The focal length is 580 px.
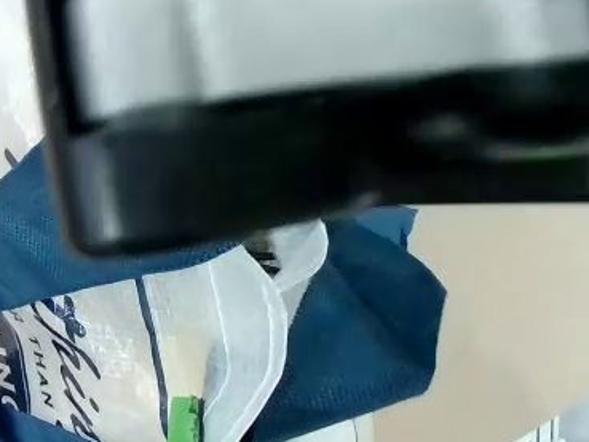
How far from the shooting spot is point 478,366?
48.3cm

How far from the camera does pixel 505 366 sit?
0.50 m

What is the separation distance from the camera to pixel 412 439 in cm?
46.3

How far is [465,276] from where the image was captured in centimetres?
46.7

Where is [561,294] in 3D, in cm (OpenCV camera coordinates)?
(26.1, 6.8, 52.0)

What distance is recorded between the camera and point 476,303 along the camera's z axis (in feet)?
1.56

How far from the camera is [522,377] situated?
0.51 meters

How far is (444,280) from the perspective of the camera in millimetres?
458

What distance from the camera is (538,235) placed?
0.50 metres

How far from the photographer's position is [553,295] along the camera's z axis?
51.5cm
